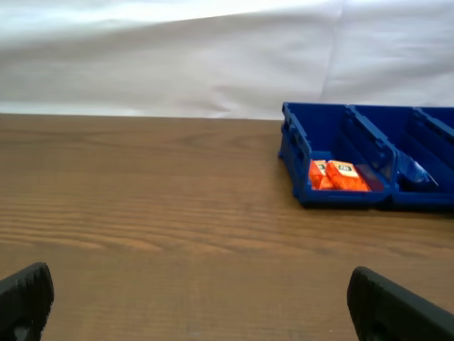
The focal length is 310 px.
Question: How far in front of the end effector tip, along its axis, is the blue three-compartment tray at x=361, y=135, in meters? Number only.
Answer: 0.325

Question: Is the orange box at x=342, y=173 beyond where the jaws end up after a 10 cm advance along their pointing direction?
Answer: yes

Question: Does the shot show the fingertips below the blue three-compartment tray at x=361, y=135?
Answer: yes

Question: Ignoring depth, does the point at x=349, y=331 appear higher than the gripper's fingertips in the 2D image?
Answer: no

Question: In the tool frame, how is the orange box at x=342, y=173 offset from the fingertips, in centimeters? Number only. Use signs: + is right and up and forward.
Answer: [+16.8, -9.9, +28.1]

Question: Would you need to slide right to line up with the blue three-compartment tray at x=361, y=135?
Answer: yes

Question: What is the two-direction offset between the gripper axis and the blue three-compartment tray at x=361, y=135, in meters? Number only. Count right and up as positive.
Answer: [+0.201, -0.065]

